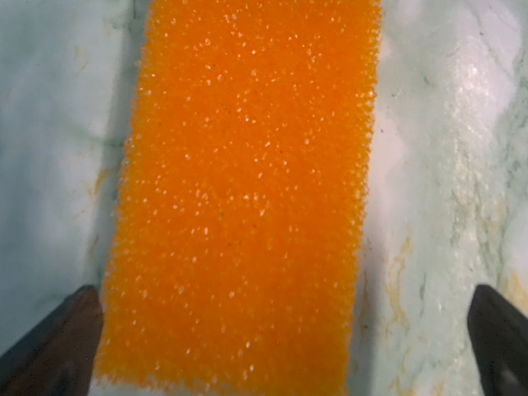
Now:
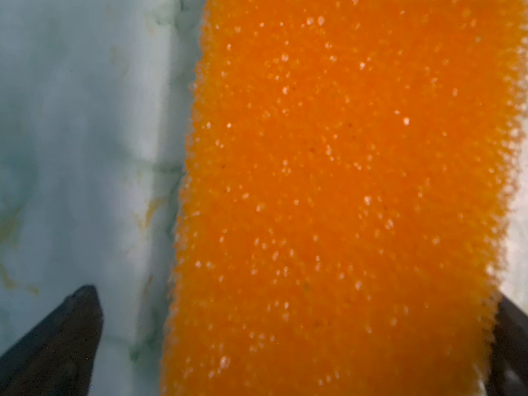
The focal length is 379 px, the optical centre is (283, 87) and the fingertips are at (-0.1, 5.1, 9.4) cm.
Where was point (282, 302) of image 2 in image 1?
[203, 228]
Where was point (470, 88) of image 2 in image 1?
[339, 64]
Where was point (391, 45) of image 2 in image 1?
[283, 34]
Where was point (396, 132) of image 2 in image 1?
[288, 96]
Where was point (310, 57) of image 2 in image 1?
[226, 43]
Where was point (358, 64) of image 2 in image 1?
[261, 48]
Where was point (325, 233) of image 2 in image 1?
[236, 172]
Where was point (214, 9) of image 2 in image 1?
[156, 9]
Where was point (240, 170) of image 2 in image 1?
[173, 127]
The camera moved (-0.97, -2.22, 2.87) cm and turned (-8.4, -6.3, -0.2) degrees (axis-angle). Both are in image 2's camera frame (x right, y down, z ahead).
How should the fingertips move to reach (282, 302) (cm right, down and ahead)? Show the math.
Match in image 1: (203, 228)
Lens distortion: small
Without the rotation = (203, 228) rotated by (8.4, 6.3, 0.2) degrees = (248, 166)
Parallax in y = 166 - 302 = -136 px
Pixels from centre = 166 - 87 = 79 px
Depth = (focal length · move down - pixels from centre · move ahead) / parallax = (379 · (-2.22) - 79 · 2.87) / (-136) = (-841.38 - 226.73) / (-136) = -1068.11 / (-136) = 7.9 cm
Right of the camera ≈ 0.0 cm
Down from the camera ≈ 4.2 cm
From the fingertips = (right, down, depth) - fingertips = (0.0, 4.2, 7.9) - (-0.1, 5.1, 9.4) = (0.1, -0.9, -1.5) cm
Would the fingertips close on that exact spot? maybe
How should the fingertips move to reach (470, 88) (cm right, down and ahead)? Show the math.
Match in image 1: (339, 64)
Lens distortion: small
Without the rotation = (339, 64) rotated by (8.4, 6.3, 0.2) degrees = (384, 6)
Parallax in x = 384 - 470 = -86 px
Pixels from centre = 384 - 283 = 101 px
Depth = (focal length · move right - pixels from centre · move ahead) / parallax = (379 · (-0.97) - 101 · 2.87) / (-86) = (-367.63 - 289.87) / (-86) = -657.5 / (-86) = 7.6 cm
Right of the camera = (x - centre x) · depth / focal length = (470 - 283) · 7.6 / 379 = 3.7 cm
Down from the camera = (y - centre y) · depth / focal length = (88 - 87) · 7.6 / 379 = 0.0 cm
From the fingertips = (right, down, depth) - fingertips = (3.7, 0.0, 7.6) - (-0.1, 5.1, 9.4) = (3.8, -5.1, -1.8) cm
Would the fingertips close on that exact spot? no
